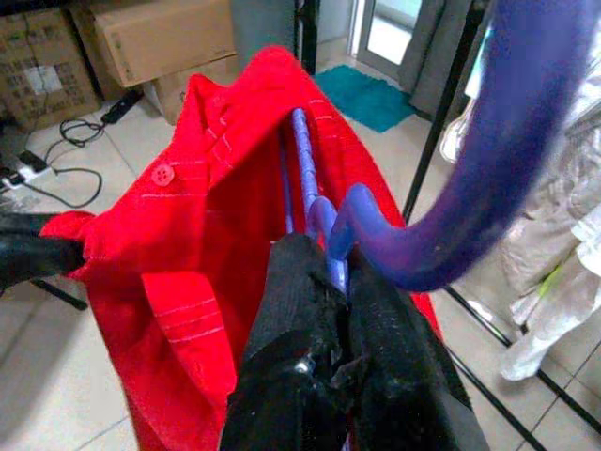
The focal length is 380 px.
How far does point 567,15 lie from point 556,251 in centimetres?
59.3

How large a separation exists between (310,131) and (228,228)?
0.196 feet

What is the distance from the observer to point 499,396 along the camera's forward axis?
80.6 cm

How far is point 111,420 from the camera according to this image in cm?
77.7

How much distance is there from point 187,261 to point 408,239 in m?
0.131

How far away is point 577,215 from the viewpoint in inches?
18.50

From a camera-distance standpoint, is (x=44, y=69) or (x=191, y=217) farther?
(x=44, y=69)

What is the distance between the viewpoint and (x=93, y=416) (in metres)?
0.782

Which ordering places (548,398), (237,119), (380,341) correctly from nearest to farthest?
(380,341)
(237,119)
(548,398)

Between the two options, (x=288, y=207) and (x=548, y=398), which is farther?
(x=548, y=398)

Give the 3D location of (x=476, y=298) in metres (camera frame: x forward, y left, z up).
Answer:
(0.954, -0.442, -0.190)

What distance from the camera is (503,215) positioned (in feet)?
0.193

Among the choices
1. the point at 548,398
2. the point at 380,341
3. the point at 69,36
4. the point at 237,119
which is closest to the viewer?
the point at 380,341

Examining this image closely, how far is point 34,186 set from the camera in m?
1.215

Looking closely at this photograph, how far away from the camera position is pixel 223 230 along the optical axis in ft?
0.566

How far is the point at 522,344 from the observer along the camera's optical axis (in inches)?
28.06

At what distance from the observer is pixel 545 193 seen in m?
0.540

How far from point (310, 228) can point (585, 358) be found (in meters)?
1.044

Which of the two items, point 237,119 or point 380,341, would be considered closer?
point 380,341

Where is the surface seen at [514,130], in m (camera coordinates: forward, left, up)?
(0.057, -0.032, 0.014)

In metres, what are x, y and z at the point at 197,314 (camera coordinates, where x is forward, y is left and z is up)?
(0.170, 0.046, -0.041)

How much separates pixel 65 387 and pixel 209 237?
2.855 feet

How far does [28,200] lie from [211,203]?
1.298m
